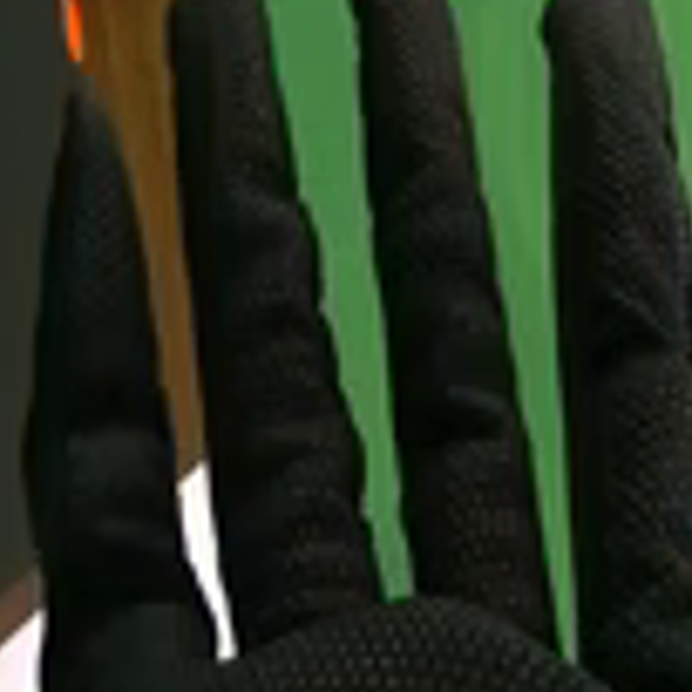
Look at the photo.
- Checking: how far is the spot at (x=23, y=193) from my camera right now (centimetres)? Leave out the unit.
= 29.1
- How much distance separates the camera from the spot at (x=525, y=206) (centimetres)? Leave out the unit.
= 125.4
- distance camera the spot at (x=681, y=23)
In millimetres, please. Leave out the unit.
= 1199
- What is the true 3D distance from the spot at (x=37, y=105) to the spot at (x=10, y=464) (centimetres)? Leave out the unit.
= 9.1
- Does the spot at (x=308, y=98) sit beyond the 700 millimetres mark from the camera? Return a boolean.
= true
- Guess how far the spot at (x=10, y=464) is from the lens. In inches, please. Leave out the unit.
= 10.2
